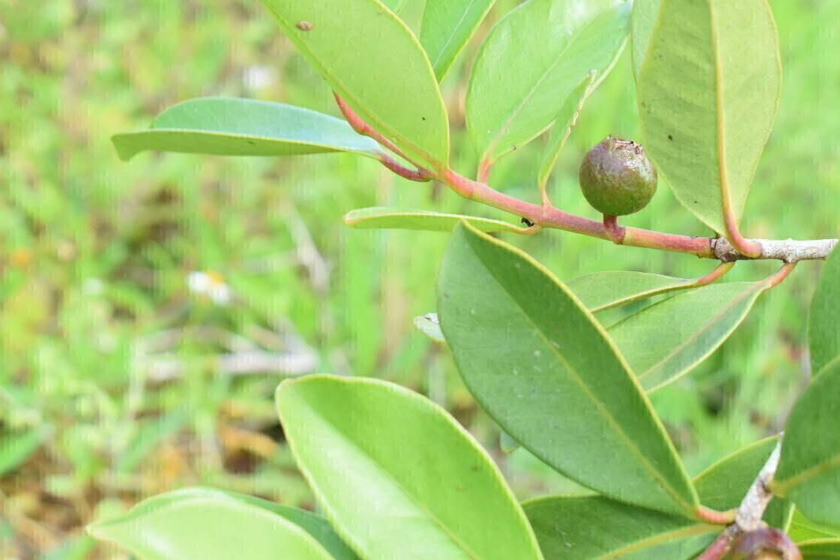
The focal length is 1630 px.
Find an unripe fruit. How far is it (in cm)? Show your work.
Position in the image: (618, 177)
Opposite edges: (596, 144), (638, 211)
Size in pixels = √((638 − 596)² + (211 − 144)²) = 79 px
Real size ≈ 1.6 cm
Distance from the camera = focal length × real size ÷ size in pixels = 1630 × 1.6 ÷ 79 = 33.0 cm
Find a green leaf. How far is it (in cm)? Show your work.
Position in the image: (554, 375)
Opposite edges: (448, 247), (674, 512)
Size in pixels = √((674 − 448)² + (512 − 247)²) = 348 px
Real size ≈ 6.1 cm
Distance from the camera = focal length × real size ÷ size in pixels = 1630 × 6.1 ÷ 348 = 28.6 cm
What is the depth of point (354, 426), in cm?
28.2
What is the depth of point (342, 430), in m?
0.282
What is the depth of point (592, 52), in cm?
36.5
